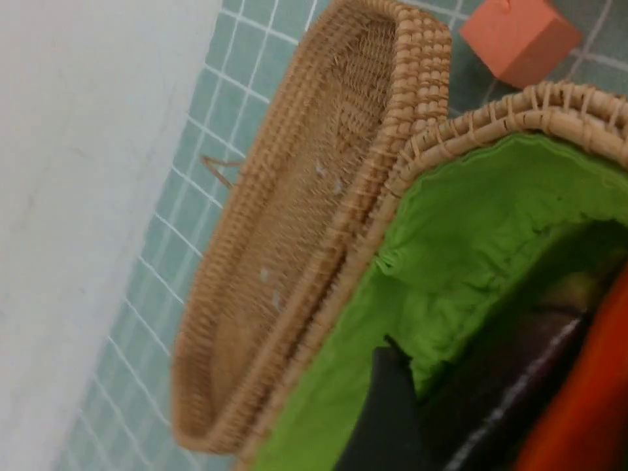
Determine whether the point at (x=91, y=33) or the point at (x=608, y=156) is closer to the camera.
The point at (x=608, y=156)
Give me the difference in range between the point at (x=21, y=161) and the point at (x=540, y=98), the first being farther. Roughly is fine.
30cm
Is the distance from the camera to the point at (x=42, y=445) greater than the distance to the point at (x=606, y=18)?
Yes
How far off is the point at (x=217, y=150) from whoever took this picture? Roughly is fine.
49cm
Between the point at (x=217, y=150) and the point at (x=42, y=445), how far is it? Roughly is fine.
36cm
